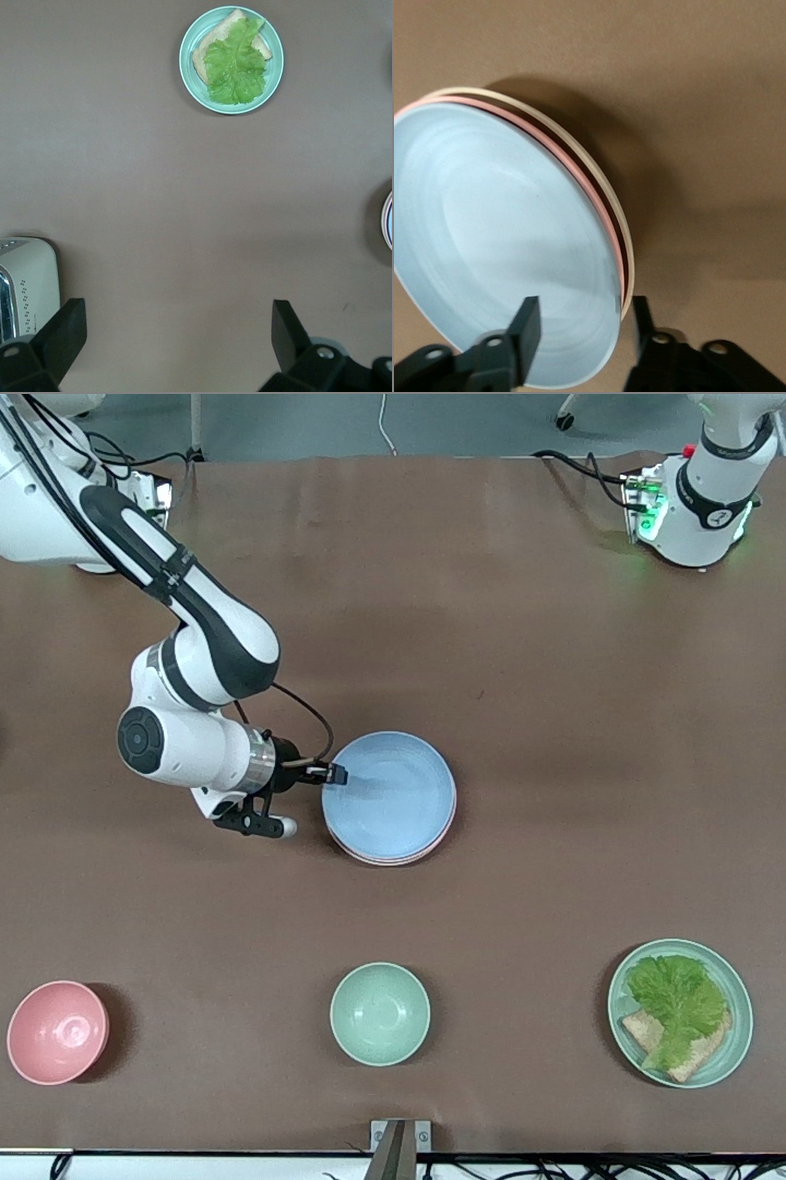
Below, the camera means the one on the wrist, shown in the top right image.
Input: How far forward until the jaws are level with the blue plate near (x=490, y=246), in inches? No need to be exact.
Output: around 3 in
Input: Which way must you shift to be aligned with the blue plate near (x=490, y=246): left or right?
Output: left
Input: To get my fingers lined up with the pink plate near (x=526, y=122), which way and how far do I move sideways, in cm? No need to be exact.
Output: left by 3 cm
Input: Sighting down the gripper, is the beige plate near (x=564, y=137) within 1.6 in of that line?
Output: no
